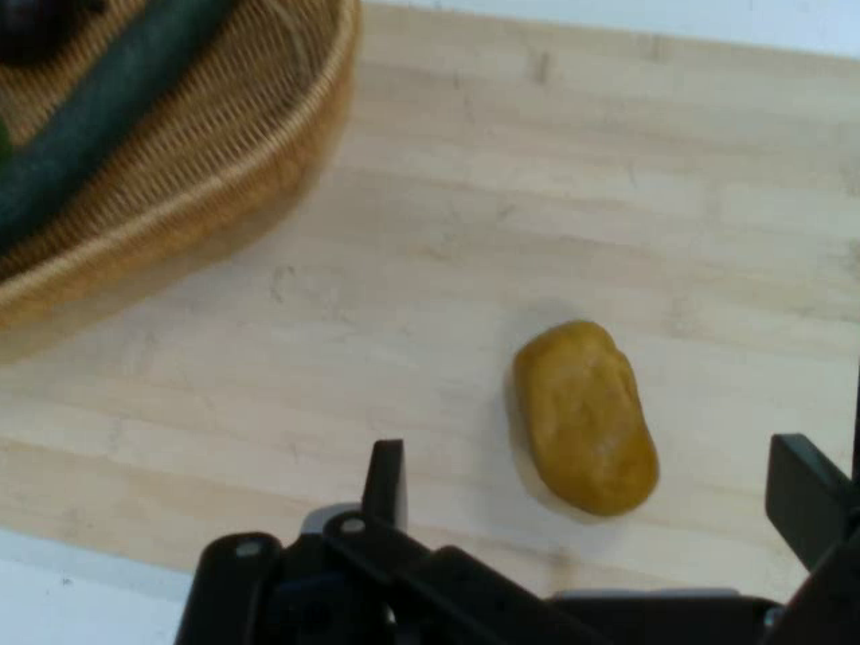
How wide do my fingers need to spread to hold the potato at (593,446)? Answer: 2.1 inches
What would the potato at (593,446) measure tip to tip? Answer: 3.5 inches
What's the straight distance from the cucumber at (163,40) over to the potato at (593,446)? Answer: 12.7 inches
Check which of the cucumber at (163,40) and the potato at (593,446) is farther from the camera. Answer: the cucumber
